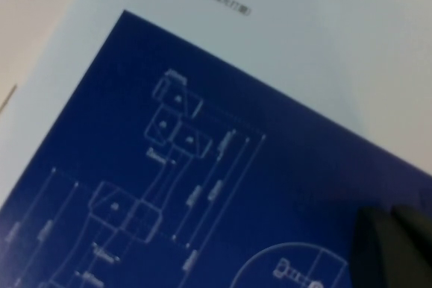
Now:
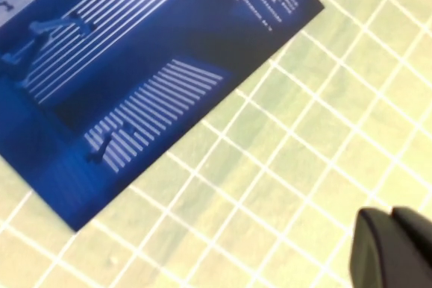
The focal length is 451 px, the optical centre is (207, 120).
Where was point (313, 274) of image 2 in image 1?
out of view
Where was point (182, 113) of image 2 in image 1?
out of view
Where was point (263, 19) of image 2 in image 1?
out of view
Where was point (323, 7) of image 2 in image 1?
out of view
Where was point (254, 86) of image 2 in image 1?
out of view
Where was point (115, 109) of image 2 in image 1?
out of view
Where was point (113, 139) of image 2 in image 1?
out of view
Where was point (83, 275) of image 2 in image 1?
out of view
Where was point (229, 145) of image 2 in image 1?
out of view
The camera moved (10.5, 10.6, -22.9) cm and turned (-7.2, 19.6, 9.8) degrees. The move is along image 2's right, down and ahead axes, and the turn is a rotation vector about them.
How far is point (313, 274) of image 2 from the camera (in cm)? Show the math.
Match in image 1: out of view, so can't triangulate
Depth by eye ≈ 40.8 cm
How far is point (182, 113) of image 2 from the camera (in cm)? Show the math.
Match in image 1: out of view, so can't triangulate
Depth by eye ≈ 38.9 cm
